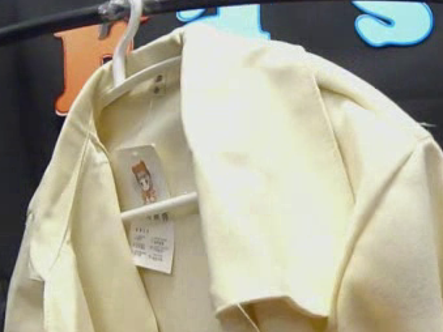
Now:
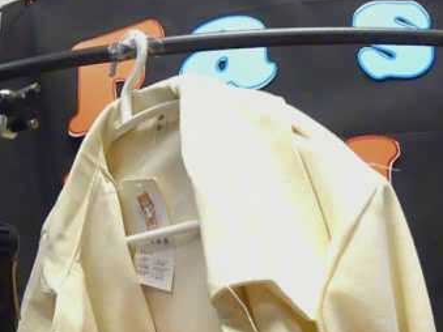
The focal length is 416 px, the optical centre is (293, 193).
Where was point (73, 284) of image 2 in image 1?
[64, 268]
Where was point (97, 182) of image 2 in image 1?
[87, 152]
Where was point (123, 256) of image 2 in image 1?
[117, 235]
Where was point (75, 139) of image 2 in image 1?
[62, 116]
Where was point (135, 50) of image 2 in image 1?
[128, 8]
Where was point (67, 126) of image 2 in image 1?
[53, 105]
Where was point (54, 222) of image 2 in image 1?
[40, 200]
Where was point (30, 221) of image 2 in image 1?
[21, 206]
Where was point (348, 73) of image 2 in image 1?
[344, 41]
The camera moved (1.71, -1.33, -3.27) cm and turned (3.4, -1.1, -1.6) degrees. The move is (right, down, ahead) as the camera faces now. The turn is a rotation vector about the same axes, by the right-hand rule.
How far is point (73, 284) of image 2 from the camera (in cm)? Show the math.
Match in image 1: (64, 268)
Lens distortion: too large to triangulate
Depth ≈ 28.2 cm
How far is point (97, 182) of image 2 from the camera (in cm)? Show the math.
Match in image 1: (87, 152)
Lens distortion: too large to triangulate
Depth ≈ 31.7 cm
